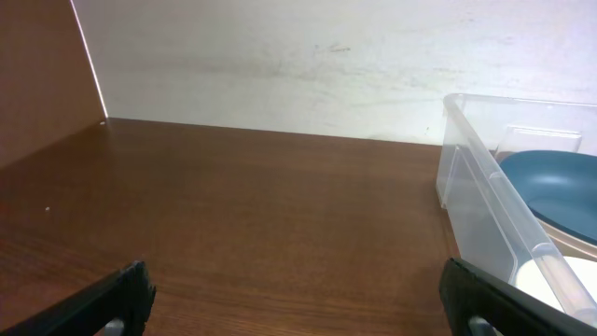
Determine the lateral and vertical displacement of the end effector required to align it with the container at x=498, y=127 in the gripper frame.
11.1 inches right / 2.5 inches down
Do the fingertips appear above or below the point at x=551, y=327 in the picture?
above
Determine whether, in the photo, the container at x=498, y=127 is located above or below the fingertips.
above
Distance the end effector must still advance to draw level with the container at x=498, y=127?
approx. 13.3 inches
